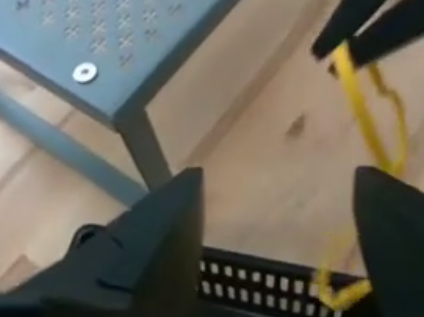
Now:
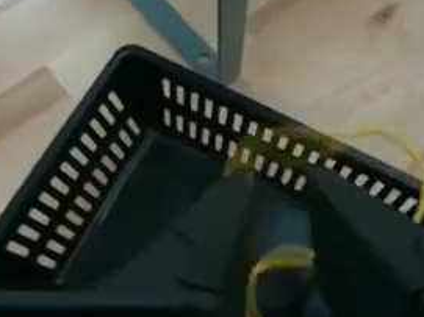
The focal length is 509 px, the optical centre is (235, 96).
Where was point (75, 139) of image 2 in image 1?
out of view
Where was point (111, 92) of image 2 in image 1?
hidden
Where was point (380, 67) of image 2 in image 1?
[304, 173]
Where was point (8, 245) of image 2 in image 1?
out of view
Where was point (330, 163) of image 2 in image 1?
[270, 277]
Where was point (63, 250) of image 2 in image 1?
out of view
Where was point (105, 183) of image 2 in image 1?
out of view
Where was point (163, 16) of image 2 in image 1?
[114, 180]
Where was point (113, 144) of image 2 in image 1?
hidden
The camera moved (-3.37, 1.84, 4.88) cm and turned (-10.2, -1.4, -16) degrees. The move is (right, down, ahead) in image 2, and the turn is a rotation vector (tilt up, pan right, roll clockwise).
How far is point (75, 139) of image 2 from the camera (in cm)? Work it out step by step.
Same point in image 1: out of view, so can't triangulate
Depth by eye: about 20.0 cm
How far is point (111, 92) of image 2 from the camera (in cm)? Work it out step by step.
Same point in image 1: hidden, so can't triangulate
Depth by eye: about 20.9 cm
